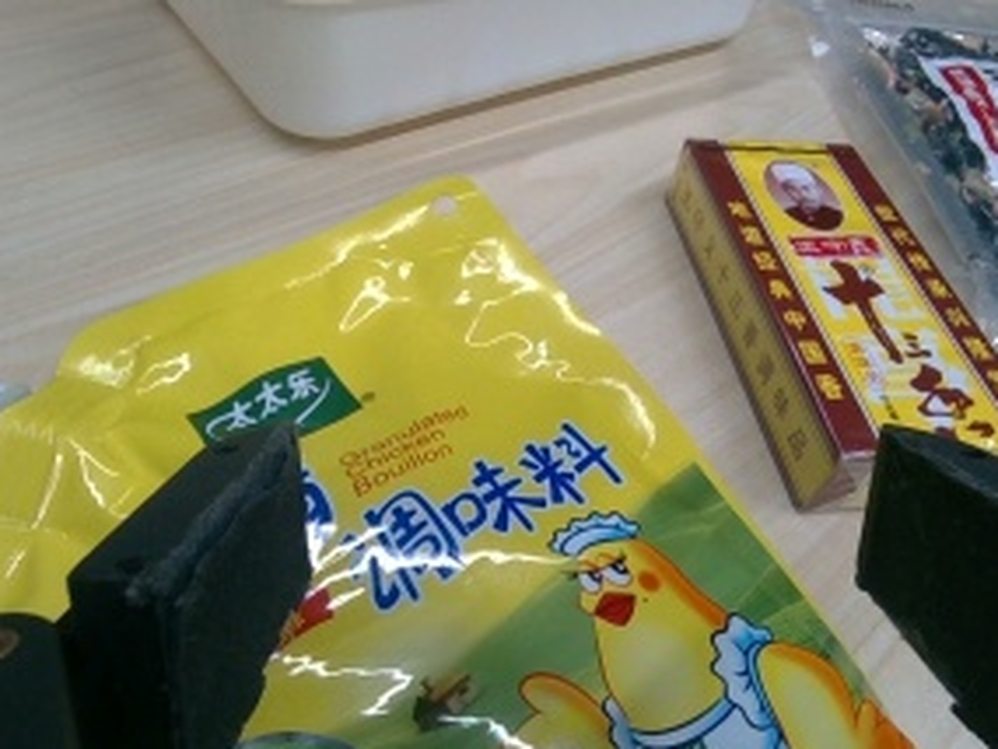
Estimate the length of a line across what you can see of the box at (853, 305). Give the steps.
Physical span ≈ 6.4 cm
Opposite edges: (732, 357), (938, 269)
Apparent span = √((938 − 732)² + (357 − 269)²) = 224 px
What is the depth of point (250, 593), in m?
0.079
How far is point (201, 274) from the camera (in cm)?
20.3
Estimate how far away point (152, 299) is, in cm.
17.8
